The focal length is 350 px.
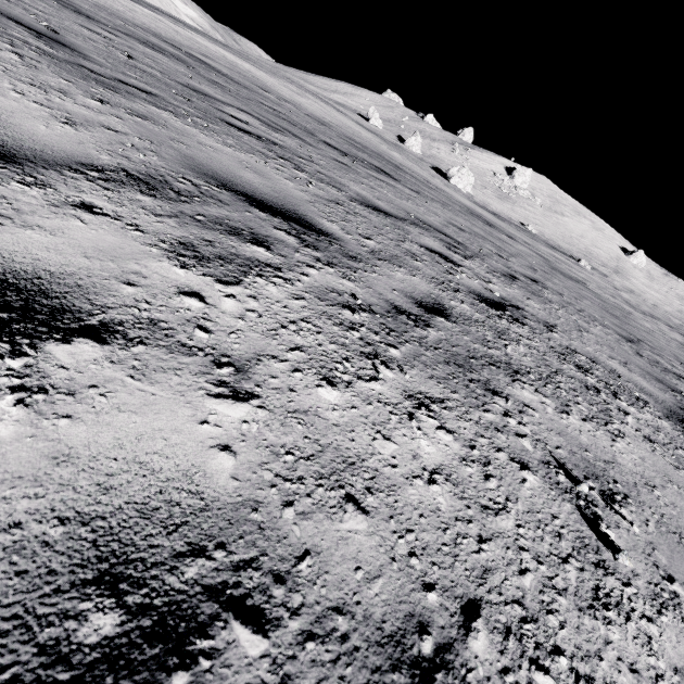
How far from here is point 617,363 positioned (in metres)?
4.18

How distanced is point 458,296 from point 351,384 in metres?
2.10

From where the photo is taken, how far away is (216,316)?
4.52ft

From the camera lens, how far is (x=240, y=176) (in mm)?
2915

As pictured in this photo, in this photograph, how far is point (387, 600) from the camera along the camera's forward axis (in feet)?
2.76

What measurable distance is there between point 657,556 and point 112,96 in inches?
186

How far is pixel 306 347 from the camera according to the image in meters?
1.46

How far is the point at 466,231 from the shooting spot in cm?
825

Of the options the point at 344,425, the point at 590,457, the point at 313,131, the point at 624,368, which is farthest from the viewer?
the point at 313,131

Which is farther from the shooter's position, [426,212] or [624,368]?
[426,212]

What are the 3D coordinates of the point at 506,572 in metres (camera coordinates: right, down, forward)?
(0.49, 0.69, 1.03)

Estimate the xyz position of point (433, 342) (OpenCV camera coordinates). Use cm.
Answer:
(54, 0, 206)

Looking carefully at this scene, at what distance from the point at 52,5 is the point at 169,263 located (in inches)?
348

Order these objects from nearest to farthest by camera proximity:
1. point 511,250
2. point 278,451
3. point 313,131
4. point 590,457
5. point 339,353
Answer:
point 278,451, point 339,353, point 590,457, point 313,131, point 511,250

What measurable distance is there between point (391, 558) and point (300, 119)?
12323mm

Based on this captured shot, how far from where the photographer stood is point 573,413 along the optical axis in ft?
7.26

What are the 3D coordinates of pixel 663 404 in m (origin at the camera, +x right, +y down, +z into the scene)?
(3.39, 0.66, 3.64)

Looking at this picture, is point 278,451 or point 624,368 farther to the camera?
point 624,368

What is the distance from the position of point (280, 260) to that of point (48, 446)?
1.40m

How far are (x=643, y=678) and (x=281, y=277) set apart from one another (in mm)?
1918

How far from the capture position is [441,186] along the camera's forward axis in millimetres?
22236

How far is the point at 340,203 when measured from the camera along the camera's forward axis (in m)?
3.93

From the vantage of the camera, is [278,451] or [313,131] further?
[313,131]
